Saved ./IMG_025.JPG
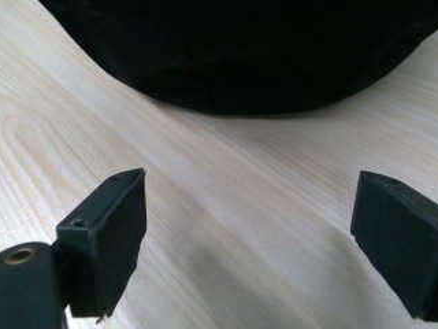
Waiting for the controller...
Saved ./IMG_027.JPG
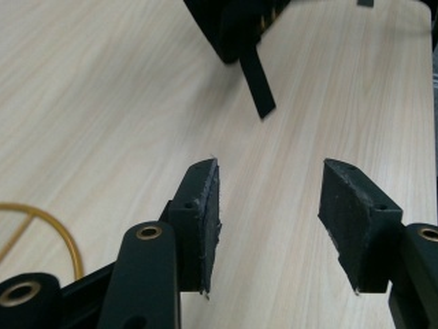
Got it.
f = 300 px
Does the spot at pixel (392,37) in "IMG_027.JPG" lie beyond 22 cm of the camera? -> yes
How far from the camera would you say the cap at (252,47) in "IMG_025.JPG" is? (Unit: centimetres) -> 10.3 cm
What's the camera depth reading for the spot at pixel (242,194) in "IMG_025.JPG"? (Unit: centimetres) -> 12.8 cm
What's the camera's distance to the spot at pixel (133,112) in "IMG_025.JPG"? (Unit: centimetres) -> 16.4 cm
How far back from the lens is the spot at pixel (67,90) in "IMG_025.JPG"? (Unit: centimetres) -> 18.4 cm
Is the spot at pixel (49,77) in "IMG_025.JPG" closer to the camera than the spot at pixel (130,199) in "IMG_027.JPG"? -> yes
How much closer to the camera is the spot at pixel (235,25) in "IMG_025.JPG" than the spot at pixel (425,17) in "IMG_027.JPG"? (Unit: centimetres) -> 26.0 cm
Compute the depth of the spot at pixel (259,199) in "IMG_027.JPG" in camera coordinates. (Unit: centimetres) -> 23.5 cm
